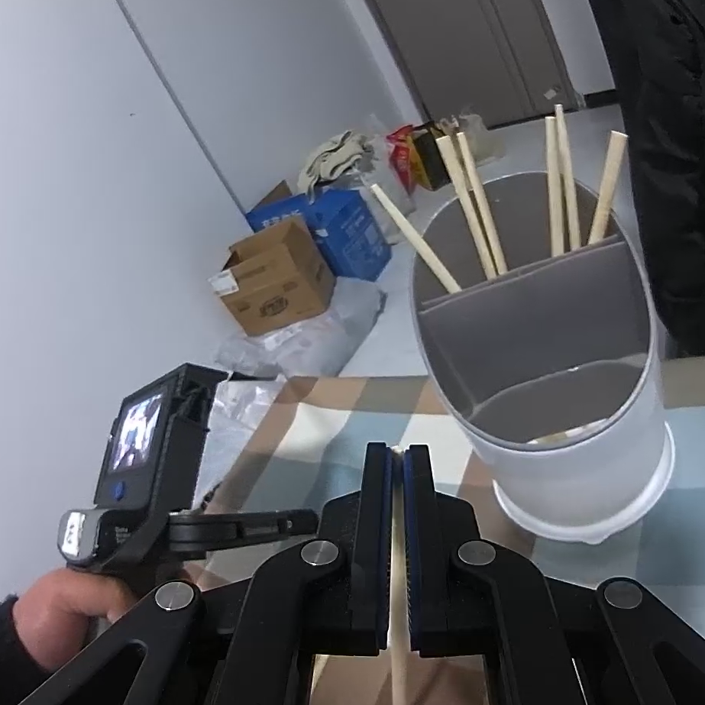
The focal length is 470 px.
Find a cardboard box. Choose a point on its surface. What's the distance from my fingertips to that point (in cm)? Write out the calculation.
Where the fingertips would meet: at (403, 464), depth ≈ 12.9 cm
Cardboard box: at (273, 282), depth ≈ 116.1 cm
Ahead = object depth - fingertip depth = 116.1 - 12.9 = 103.2 cm
Right of the fingertips ≈ -32.3 cm
Down from the fingertips ≈ -16.9 cm
Straight-line distance = √(ahead² + right² + down²) = √(103.2² + (-32.3)² + (-16.9)²) = 109.4 cm
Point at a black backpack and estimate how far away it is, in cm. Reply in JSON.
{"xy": [689, 24], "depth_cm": 24.3}
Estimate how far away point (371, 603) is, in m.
0.069
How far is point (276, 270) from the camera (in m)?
1.140
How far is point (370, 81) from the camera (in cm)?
211.5
